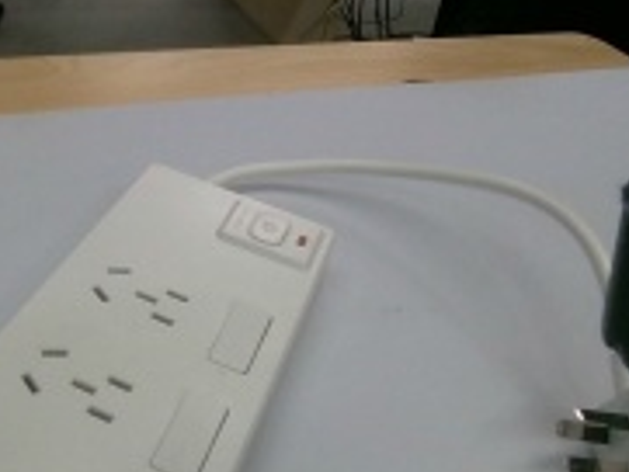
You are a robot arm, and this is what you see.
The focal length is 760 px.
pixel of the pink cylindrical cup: can't see any pink cylindrical cup
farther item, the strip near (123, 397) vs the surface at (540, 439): the surface at (540, 439)
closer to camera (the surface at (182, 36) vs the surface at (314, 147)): the surface at (314, 147)
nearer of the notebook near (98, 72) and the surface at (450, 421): not in the image
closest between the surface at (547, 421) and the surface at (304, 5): the surface at (547, 421)
